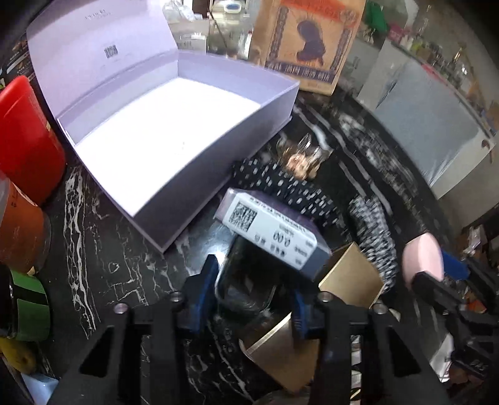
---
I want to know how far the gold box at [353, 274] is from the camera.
Close to 0.108 meters.
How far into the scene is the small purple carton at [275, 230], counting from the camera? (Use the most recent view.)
It's roughly 0.077 meters from the lens.
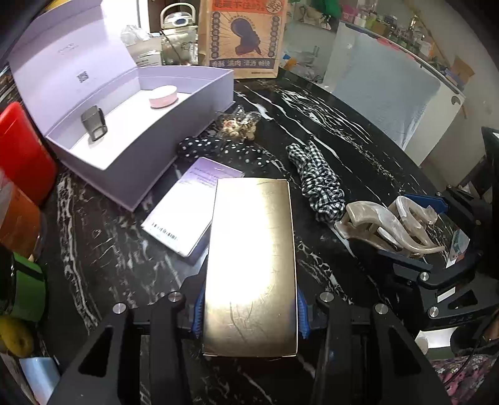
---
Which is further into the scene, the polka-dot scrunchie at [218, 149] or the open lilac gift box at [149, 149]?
My answer is the polka-dot scrunchie.
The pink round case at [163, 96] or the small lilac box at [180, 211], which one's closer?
The closer one is the small lilac box.
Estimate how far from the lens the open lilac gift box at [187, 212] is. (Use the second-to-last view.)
0.141 meters from the camera.
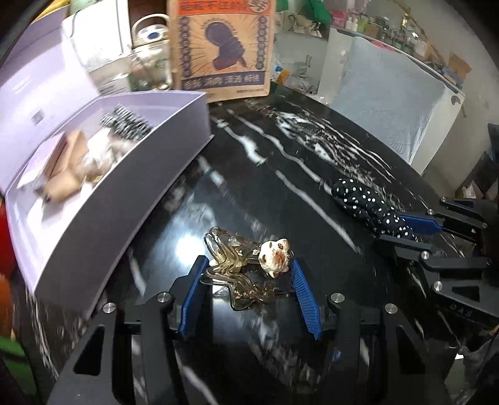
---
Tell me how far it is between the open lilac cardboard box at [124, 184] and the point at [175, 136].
approx 0.063 meters
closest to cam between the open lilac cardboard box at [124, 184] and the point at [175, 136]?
It's the open lilac cardboard box at [124, 184].
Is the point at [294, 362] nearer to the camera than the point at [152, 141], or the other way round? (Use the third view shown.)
That's the point at [294, 362].
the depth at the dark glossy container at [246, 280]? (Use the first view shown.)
Depth: 0.099 meters.
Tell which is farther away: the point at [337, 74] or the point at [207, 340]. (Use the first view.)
the point at [337, 74]
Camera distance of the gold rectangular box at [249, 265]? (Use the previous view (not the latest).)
0.090 meters, roughly.
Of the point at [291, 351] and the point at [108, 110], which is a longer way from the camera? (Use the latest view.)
The point at [108, 110] is deeper.
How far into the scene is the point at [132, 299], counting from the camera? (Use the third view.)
0.107 meters from the camera.
